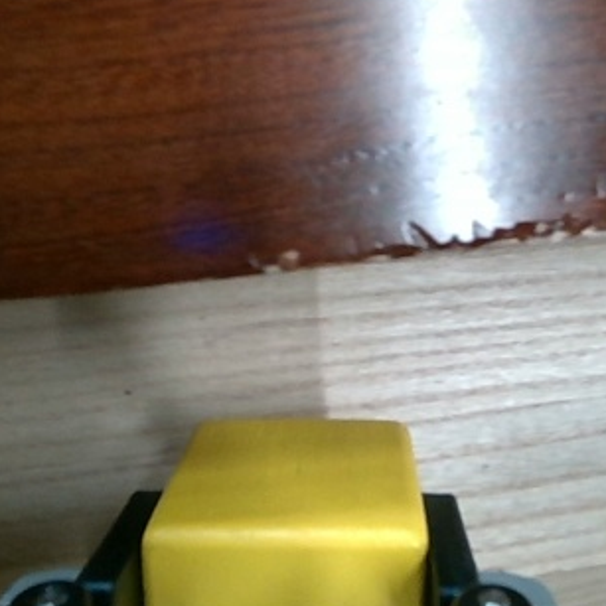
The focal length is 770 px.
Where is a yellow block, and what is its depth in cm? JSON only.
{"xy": [285, 581], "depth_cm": 13.5}
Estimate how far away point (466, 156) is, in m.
0.128
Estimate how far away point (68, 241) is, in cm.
12.0
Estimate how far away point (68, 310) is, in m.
0.207
